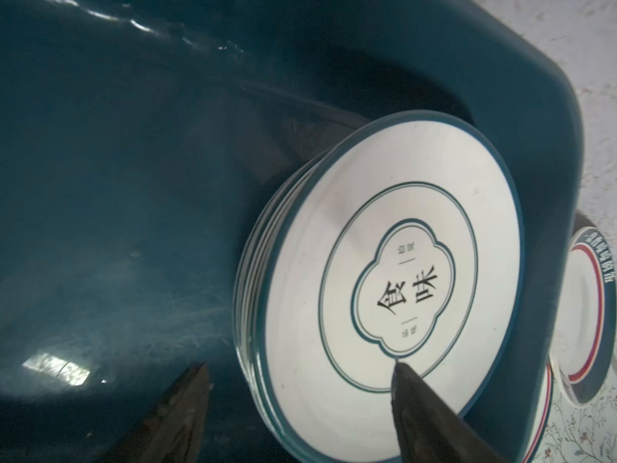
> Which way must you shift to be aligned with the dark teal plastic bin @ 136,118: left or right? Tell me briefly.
From what I can see, left.
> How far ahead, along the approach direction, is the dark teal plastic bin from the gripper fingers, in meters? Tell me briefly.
Looks like 0.076 meters.
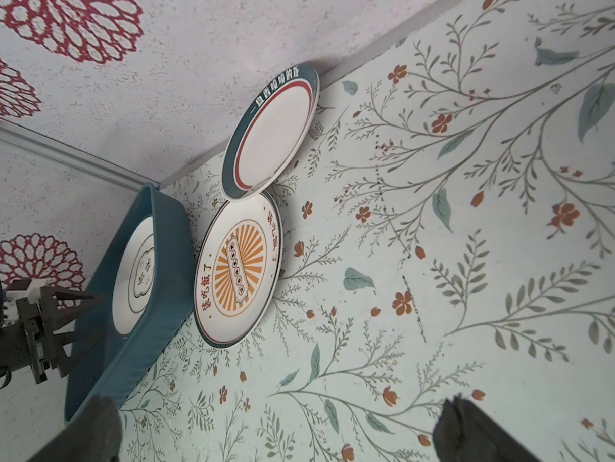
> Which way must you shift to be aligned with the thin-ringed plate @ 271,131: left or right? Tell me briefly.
From what I can see, left.
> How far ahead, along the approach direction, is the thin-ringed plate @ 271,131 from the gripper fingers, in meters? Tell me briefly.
Looks like 0.385 meters.
